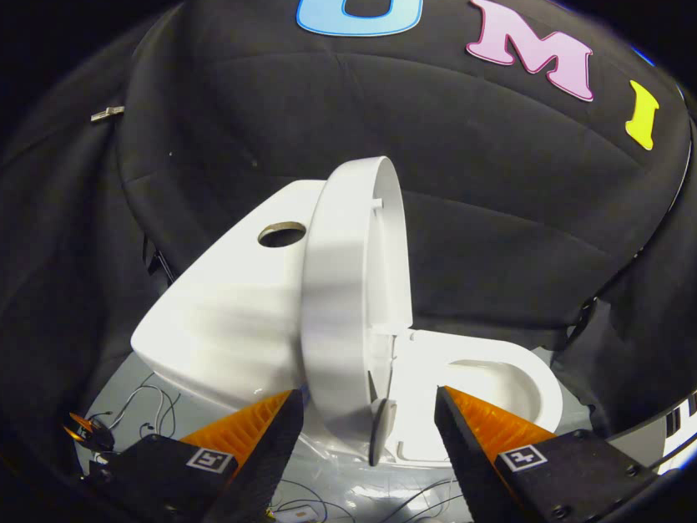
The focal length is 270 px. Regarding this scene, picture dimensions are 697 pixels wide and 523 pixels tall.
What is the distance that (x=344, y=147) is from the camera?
0.583 metres

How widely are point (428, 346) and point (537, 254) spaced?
0.521 meters

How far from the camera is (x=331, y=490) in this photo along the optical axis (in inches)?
17.92

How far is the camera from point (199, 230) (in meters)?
0.765

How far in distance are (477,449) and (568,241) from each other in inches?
34.44

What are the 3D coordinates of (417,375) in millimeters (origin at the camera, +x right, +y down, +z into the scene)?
(124, 236, 445)

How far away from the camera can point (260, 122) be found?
1.798 ft

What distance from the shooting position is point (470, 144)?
0.539 m

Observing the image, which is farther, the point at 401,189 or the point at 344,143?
the point at 401,189

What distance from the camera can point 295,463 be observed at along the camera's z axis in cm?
51.8

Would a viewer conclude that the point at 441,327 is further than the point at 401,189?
Yes

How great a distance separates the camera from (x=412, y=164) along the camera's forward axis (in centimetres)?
59.3

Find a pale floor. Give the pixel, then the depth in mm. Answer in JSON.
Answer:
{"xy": [364, 485], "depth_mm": 473}

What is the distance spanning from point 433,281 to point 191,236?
78.2cm

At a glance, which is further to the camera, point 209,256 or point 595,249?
point 595,249

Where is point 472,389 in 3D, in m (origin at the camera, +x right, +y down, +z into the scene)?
(0.294, 0.348, 0.539)

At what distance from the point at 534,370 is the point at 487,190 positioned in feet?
1.669

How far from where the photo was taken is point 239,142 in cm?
58.3

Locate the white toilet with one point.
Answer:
(230, 310)
